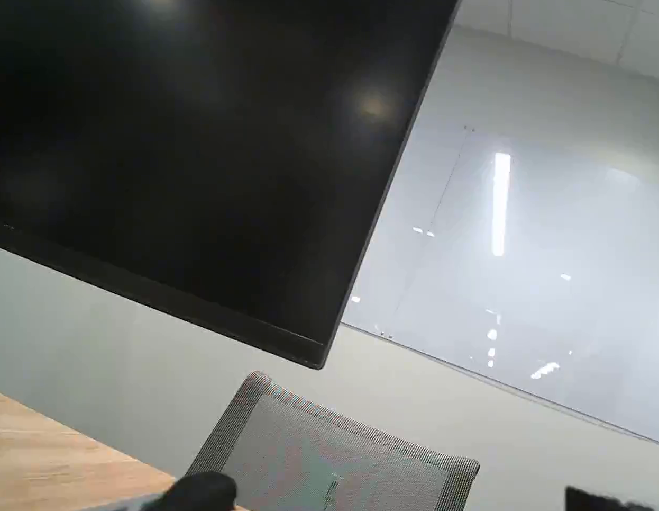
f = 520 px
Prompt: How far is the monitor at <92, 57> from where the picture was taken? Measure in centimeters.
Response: 34.1 centimeters

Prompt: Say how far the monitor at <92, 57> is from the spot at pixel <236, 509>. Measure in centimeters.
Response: 56.3 centimeters

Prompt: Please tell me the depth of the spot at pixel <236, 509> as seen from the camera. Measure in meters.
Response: 0.660 meters

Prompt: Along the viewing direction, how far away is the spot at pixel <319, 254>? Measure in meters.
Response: 0.293 meters

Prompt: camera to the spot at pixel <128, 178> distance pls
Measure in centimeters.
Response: 32.1 centimeters

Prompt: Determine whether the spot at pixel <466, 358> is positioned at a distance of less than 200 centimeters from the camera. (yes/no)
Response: No

